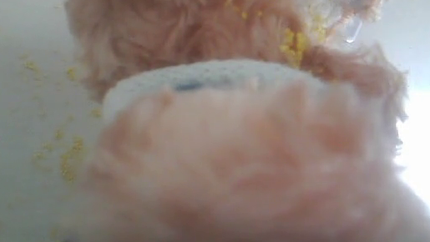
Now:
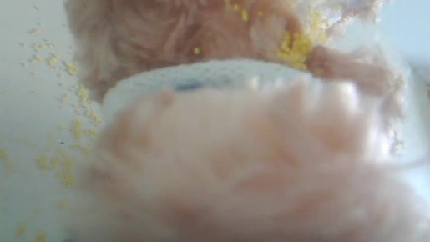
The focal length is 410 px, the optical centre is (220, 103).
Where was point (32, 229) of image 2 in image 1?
[69, 134]
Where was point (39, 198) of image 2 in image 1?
[72, 107]
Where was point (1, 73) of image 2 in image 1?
out of view
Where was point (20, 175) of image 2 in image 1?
[52, 86]
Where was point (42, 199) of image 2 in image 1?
[75, 108]
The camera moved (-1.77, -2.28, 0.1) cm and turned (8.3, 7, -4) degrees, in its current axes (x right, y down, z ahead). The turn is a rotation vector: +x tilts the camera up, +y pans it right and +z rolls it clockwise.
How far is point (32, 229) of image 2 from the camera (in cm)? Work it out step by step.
Match in image 1: (69, 134)
Lens distortion: small
With the camera's turn undone = (69, 134) rotated by (-8.3, -7, 4) degrees = (1, 185)
Shift in y = 185 - 229 = -44 px
Pixels from centre = 185 - 103 = 82 px
Depth = (focal length * move down - pixels from centre * move ahead) / shift = (410 * (-2.28) - 82 * 0.1) / (-44) = (-934.8 - 8.2) / (-44) = -943 / (-44) = 21.4 cm
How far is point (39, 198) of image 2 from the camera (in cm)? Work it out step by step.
Match in image 1: (72, 107)
Lens distortion: small
With the camera's turn undone = (72, 107) rotated by (-8.3, -7, 4) degrees = (8, 156)
Shift in y = 156 - 198 = -42 px
Pixels from centre = 156 - 103 = 53 px
Depth = (focal length * move down - pixels from centre * move ahead) / shift = (410 * (-2.28) - 53 * 0.1) / (-42) = (-934.8 - 5.3) / (-42) = -940.1 / (-42) = 22.4 cm
